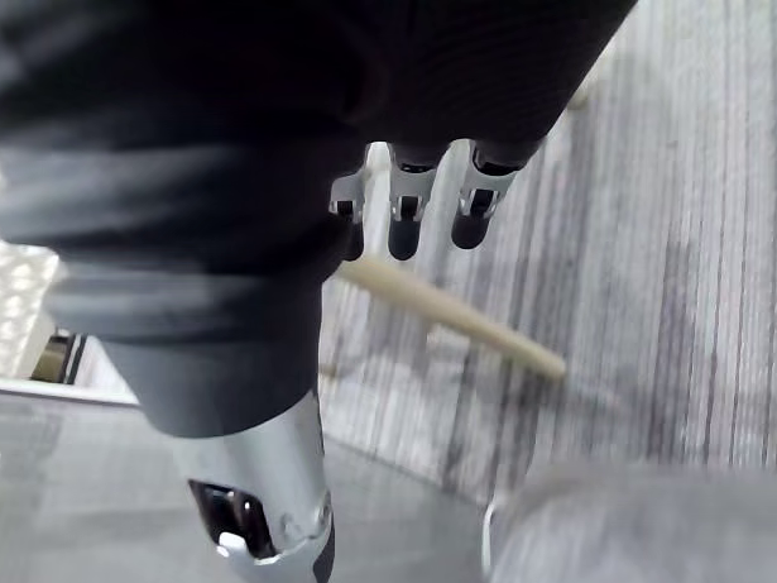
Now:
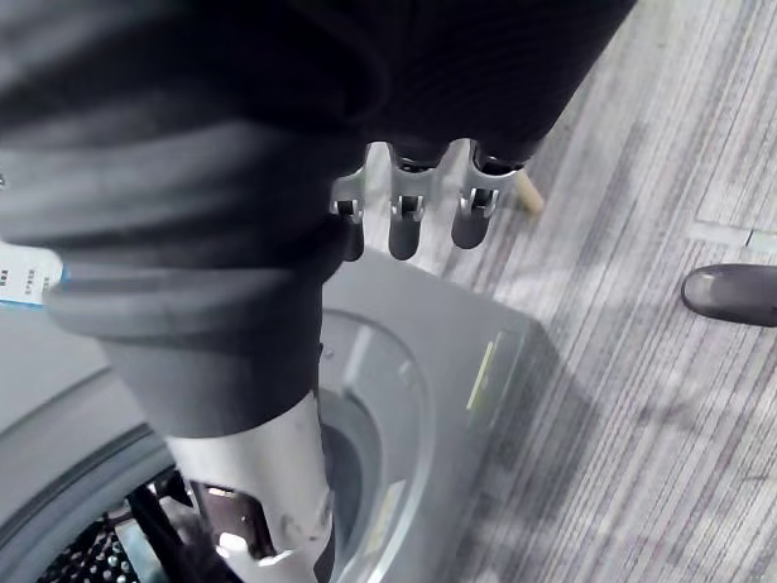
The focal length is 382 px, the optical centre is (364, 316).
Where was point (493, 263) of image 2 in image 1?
[512, 462]
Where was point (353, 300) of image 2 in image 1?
out of view
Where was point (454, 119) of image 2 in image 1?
on the gripper
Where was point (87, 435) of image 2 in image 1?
out of view
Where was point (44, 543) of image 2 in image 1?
out of view
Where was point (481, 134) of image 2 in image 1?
on the gripper
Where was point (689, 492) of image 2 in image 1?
out of view
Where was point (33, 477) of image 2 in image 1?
out of view
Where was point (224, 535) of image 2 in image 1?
on the gripper
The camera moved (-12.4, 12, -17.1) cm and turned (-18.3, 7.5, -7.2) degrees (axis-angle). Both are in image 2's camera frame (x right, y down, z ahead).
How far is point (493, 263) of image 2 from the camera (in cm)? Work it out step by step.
In image 1: (512, 462)
Lens distortion: small
Without the rotation = (512, 462) rotated by (18.3, -7.5, 7.2) degrees = (439, 343)
Disparity in y = 343 - 263 = 80 px
Pixels from centre = 343 - 316 = 27 px
Depth = (focal length × move down - pixels from centre × move ahead) / disparity = (382 × 12 - 27 × (-17.1)) / 80 = (4584 - (-461.7)) / 80 = 5045.7 / 80 = 63.1 cm
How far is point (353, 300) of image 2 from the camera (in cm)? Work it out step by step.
In image 1: out of view, so can't triangulate
Estimated depth ≈ 26.1 cm
